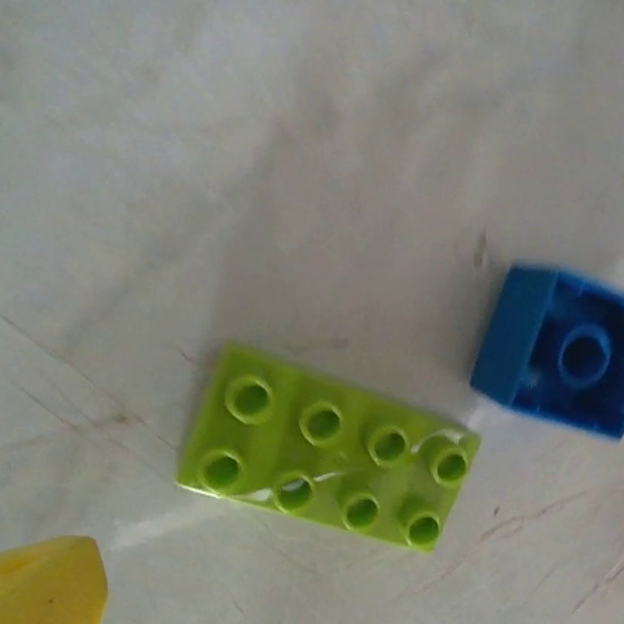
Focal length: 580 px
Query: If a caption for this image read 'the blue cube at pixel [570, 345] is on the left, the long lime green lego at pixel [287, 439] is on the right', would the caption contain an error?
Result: yes
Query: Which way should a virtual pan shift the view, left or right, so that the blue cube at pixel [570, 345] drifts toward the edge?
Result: left
